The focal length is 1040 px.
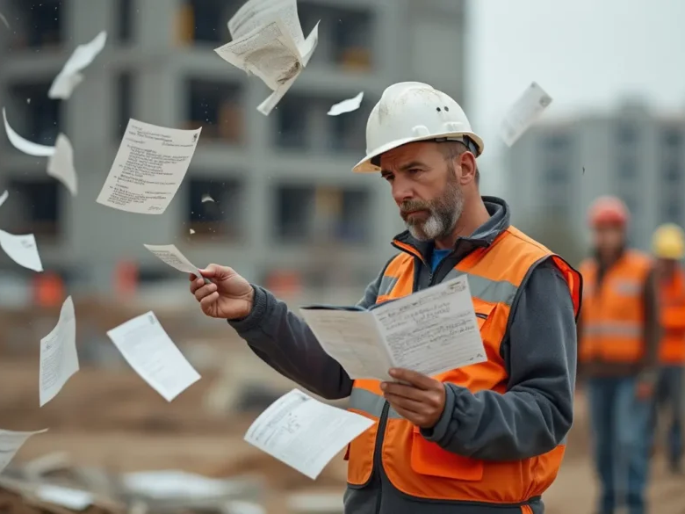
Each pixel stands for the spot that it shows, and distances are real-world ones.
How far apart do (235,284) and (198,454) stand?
8935mm

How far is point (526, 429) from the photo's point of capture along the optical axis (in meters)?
2.63

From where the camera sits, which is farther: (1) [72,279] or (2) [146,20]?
(1) [72,279]

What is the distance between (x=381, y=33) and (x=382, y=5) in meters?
1.27

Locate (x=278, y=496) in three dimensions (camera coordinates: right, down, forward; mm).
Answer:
(-543, 2046, 8868)

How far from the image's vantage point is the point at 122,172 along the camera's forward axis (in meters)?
3.32

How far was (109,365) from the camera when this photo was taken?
20.1 meters

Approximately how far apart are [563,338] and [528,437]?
28 centimetres

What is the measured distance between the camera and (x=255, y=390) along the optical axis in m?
15.1

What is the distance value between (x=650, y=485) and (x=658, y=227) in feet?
233

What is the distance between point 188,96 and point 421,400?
33208 millimetres

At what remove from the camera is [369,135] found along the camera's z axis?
302 cm

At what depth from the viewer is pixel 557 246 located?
2309 inches

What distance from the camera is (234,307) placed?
10.3 feet

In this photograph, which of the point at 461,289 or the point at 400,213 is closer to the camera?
the point at 461,289

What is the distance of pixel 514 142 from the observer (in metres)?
3.68

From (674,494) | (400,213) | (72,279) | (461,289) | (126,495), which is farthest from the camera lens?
(72,279)

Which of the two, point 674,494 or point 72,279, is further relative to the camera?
point 72,279

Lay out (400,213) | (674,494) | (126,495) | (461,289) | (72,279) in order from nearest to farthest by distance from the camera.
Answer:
(461,289)
(400,213)
(126,495)
(674,494)
(72,279)

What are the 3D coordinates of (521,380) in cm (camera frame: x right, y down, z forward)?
(47, 33, 275)

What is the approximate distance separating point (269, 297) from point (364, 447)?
0.58 m

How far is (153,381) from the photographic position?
333 centimetres

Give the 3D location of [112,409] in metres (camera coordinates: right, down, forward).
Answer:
(-3.32, 2.21, 15.10)
